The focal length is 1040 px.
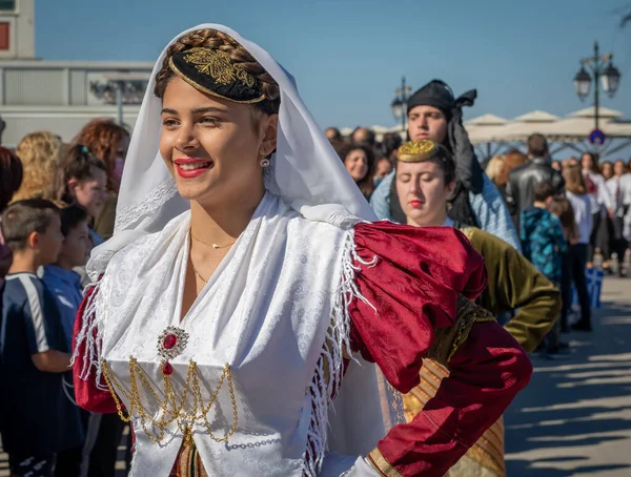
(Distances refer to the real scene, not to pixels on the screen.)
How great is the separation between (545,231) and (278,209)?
24.4 ft

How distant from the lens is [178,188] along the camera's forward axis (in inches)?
102

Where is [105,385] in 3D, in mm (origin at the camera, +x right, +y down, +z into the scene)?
(-546, 382, 2697)

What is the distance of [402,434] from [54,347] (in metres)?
2.45

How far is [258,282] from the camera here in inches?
96.1

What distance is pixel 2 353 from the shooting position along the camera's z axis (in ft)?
14.6

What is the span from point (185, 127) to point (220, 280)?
378mm

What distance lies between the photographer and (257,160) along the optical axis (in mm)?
2604

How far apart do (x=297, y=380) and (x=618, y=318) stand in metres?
11.5

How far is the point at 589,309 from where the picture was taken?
12.0m

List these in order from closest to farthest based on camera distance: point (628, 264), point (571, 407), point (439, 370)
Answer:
point (439, 370), point (571, 407), point (628, 264)

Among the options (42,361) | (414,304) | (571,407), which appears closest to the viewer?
(414,304)

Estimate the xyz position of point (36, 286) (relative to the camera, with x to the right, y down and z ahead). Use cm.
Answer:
(-122, 21, 451)

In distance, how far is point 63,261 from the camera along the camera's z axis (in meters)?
4.89

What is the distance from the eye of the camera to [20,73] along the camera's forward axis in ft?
129

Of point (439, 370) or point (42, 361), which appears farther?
point (42, 361)

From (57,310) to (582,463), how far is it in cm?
368

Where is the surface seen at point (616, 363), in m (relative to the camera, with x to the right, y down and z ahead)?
(2.95, 1.22, 10.16)

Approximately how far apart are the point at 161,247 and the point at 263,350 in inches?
19.6

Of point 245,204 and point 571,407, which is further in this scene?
point 571,407

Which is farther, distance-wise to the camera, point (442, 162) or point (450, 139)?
point (450, 139)

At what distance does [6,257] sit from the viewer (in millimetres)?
4555

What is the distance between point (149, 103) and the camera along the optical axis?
108 inches
